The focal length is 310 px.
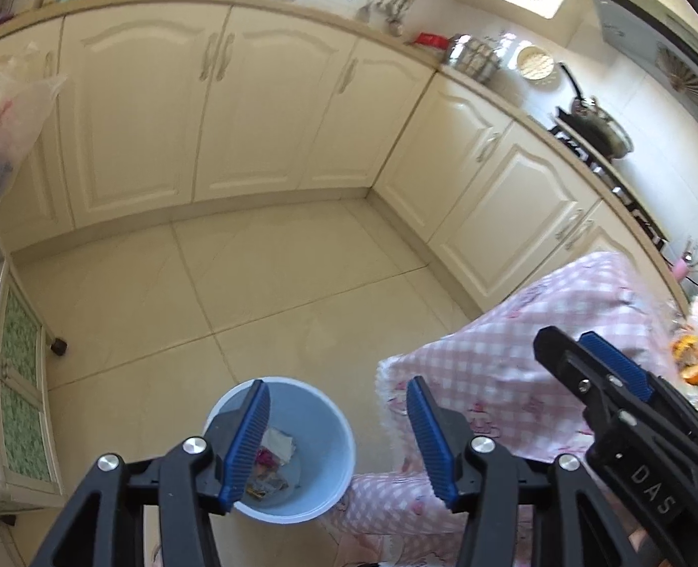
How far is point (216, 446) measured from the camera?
2.90 inches

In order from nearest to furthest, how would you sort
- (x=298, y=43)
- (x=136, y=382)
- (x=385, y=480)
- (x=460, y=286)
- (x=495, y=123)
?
(x=385, y=480), (x=136, y=382), (x=298, y=43), (x=495, y=123), (x=460, y=286)

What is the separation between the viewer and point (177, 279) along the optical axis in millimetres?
822

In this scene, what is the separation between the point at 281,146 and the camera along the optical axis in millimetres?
988

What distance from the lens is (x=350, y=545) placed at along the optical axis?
0.51 m

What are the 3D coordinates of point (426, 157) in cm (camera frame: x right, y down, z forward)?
(32.9, -53.3, 120.1)

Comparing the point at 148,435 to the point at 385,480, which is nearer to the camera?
the point at 385,480

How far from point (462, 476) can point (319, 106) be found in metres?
1.09

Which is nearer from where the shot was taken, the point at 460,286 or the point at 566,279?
the point at 566,279

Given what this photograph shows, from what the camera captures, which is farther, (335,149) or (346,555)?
(335,149)

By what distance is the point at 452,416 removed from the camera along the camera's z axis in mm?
91

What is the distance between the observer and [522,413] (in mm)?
262

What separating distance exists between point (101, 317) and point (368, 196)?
1.28m

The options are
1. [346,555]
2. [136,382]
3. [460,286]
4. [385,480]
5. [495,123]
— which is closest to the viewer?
[385,480]

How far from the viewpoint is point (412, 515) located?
280mm

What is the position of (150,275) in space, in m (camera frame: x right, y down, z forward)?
(-0.593, -0.033, 0.789)

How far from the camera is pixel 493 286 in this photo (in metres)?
1.11

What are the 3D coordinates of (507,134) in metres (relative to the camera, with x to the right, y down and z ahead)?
(0.569, -0.544, 0.911)

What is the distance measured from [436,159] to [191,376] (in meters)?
1.17

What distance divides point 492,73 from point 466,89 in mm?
529

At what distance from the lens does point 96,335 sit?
23.83 inches

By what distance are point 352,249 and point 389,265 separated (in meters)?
0.17

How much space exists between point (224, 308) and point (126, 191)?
492mm
